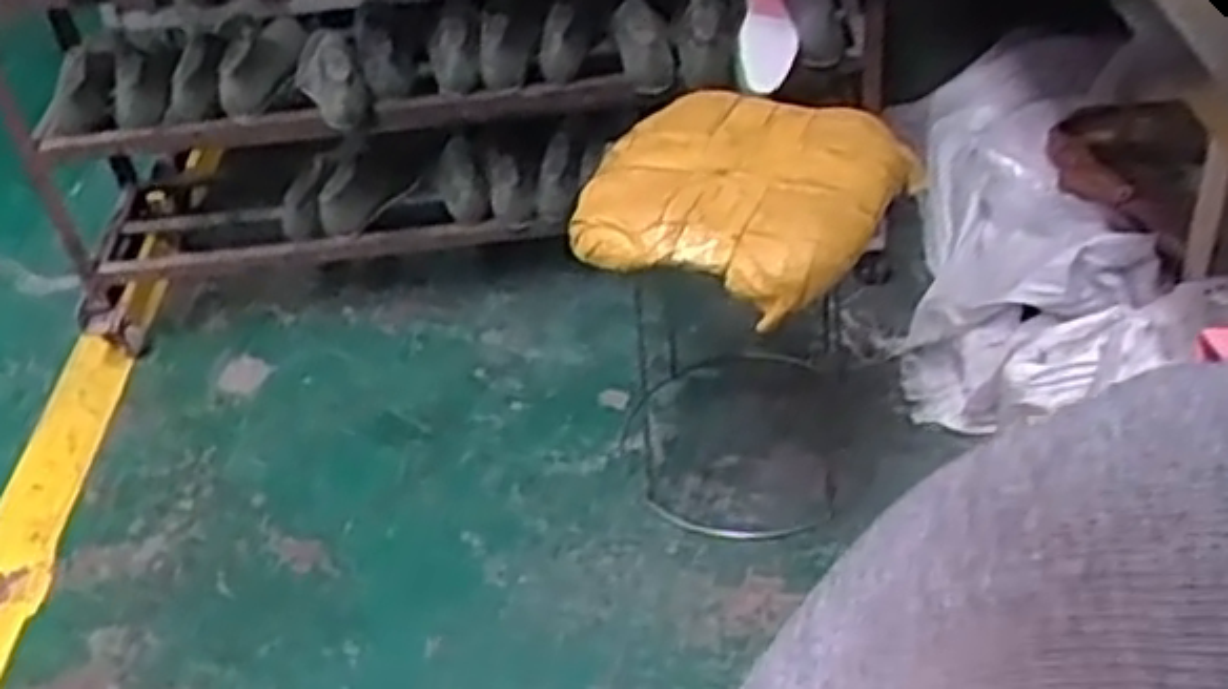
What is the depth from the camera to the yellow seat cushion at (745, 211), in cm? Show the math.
Edge pixels: (606, 149), (865, 252)
Physical size across the view: about 32.4 cm
Size in the image = sqrt((865 - 606)^2 + (252 - 149)^2) = 279 px
Focal length: about 1300 px
Distance from the camera = focal length * physical size / size in the image = 1300 * 32.4 / 279 = 151.0 cm
